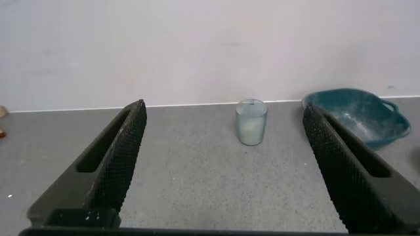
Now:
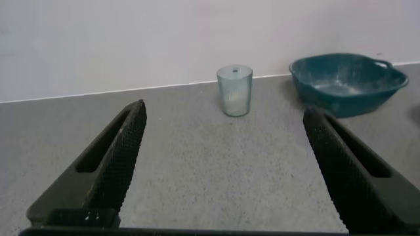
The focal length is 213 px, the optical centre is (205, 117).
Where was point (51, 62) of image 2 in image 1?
[84, 80]
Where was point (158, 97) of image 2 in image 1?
[179, 117]
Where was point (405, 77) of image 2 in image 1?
[408, 125]
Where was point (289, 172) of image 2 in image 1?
[293, 208]
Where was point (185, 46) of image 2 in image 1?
[206, 71]
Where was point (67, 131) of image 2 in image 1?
hidden
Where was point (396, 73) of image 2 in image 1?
[401, 118]
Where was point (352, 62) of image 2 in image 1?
[361, 99]
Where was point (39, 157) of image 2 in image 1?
hidden
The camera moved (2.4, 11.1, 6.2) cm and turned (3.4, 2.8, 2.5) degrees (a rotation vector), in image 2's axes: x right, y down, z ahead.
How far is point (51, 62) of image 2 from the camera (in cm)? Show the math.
Same point in image 1: (84, 80)
Lens distortion: small
Without the rotation = (84, 80) rotated by (-3.4, -2.8, -2.5) degrees = (70, 98)
Parallax in y = 98 − 62 = 36 px
Pixels from centre = 98 − 117 = -19 px
Depth = (focal length × move down − pixels from centre × move ahead) ÷ parallax = (213 × 11.1 − (-19) × 6.2) ÷ 36 = (2364.3 − (-117.8)) ÷ 36 = 2482.1 ÷ 36 = 68.9 cm
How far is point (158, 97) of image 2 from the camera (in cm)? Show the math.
Same point in image 1: (179, 117)
Lens distortion: small
Without the rotation = (179, 117) rotated by (-3.4, -2.8, -2.5) degrees = (169, 131)
Parallax in y = 131 − 97 = 34 px
Pixels from centre = 131 − 117 = 14 px
Depth = (focal length × move down − pixels from centre × move ahead) ÷ parallax = (213 × 11.1 − 14 × 6.2) ÷ 34 = (2364.3 − 86.8) ÷ 34 = 2277.5 ÷ 34 = 67.0 cm
